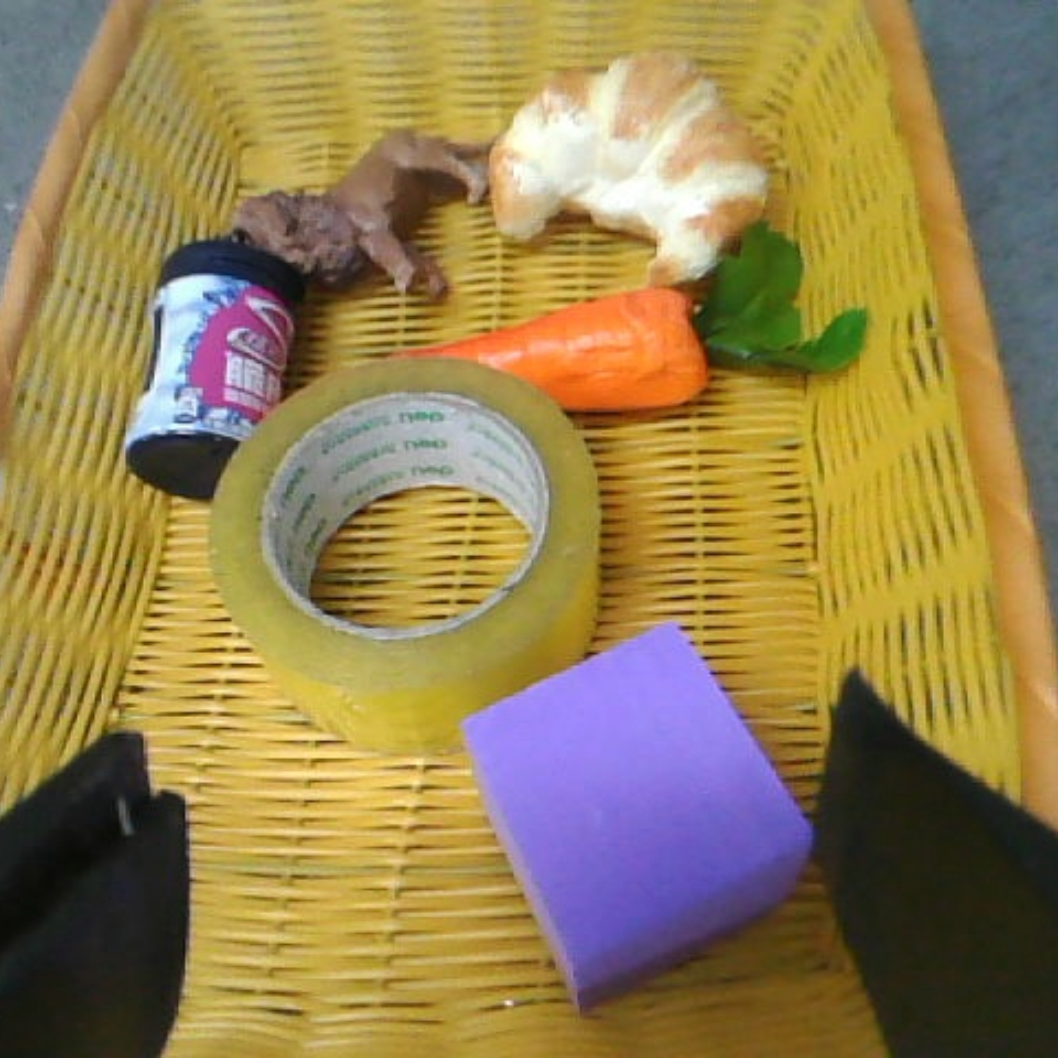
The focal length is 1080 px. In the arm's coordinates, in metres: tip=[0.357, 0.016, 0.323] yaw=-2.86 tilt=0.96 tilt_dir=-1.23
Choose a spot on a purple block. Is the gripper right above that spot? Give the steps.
Purple block: pixel (646, 821)
Going straight down, the gripper lands at: (558, 1045)
Gap right in the picture ≈ 0.023 m
Gap up in the picture ≈ 0.035 m
Picture right, in the arm's axes = (cos(yaw), sin(yaw)) = (cos(-2.86), sin(-2.86)) = (-0.961, -0.278)
Picture up, in the arm's axes = (-sin(yaw), cos(yaw)) = (0.278, -0.961)
Move = gap right * picture right + gap up * picture up = 0.023 * (-0.961, -0.278) + 0.035 * (0.278, -0.961) = (-0.012, -0.040) m
New position = tip + move = (0.357, 0.016) + (-0.012, -0.040) = (0.345, -0.024) m
Length of the move = sqrt((-0.012)^2 + (-0.040)^2) = 0.042 m
Lined up (within 0.02 m)? 0.042 >= 0.02, so no
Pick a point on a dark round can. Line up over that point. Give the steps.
Dark round can: pixel (225, 303)
Going straight down, the gripper lands at: (558, 1045)
Gap right in the picture ≈ -0.094 m
Gap up in the picture ≈ 0.209 m
Picture right, in the arm's axes = (cos(yaw), sin(yaw)) = (cos(-2.86), sin(-2.86)) = (-0.961, -0.278)
Picture up, in the arm's axes = (-sin(yaw), cos(yaw)) = (0.278, -0.961)
Move = gap right * picture right + gap up * picture up = -0.094 * (-0.961, -0.278) + 0.209 * (0.278, -0.961) = (0.148, -0.175) m
New position = tip + move = (0.357, 0.016) + (0.148, -0.175) = (0.505, -0.159) m
Length of the move = sqrt(0.148^2 + (-0.175)^2) = 0.229 m
Already lined up (within 0.02 m)? 0.229 >= 0.02, so no
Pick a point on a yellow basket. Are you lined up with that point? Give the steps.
Yellow basket: pixel (827, 527)
Going straight down, the gripper lands at: (558, 1045)
Gap right in the picture ≈ 0.089 m
Gap up in the picture ≈ 0.143 m
Picture right, in the arm's axes = (cos(yaw), sin(yaw)) = (cos(-2.86), sin(-2.86)) = (-0.961, -0.278)
Picture up, in the arm's axes = (-sin(yaw), cos(yaw)) = (0.278, -0.961)
Move = gap right * picture right + gap up * picture up = 0.089 * (-0.961, -0.278) + 0.143 * (0.278, -0.961) = (-0.046, -0.162) m
New position = tip + move = (0.357, 0.016) + (-0.046, -0.162) = (0.311, -0.146) m
Length of the move = sqrt((-0.046)^2 + (-0.162)^2) = 0.168 m
Lined up (within 0.02 m)? 0.168 >= 0.02, so no
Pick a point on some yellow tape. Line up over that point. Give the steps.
Yellow tape: pixel (373, 430)
Going straight down, the gripper lands at: (558, 1045)
Gap right in the picture ≈ -0.047 m
Gap up in the picture ≈ 0.166 m
Picture right, in the arm's axes = (cos(yaw), sin(yaw)) = (cos(-2.86), sin(-2.86)) = (-0.961, -0.278)
Picture up, in the arm's axes = (-sin(yaw), cos(yaw)) = (0.278, -0.961)
Move = gap right * picture right + gap up * picture up = -0.047 * (-0.961, -0.278) + 0.166 * (0.278, -0.961) = (0.091, -0.146) m
New position = tip + move = (0.357, 0.016) + (0.091, -0.146) = (0.448, -0.130) m
Length of the move = sqrt(0.091^2 + (-0.146)^2) = 0.172 m
Already lined up (within 0.02 m)? 0.172 >= 0.02, so no
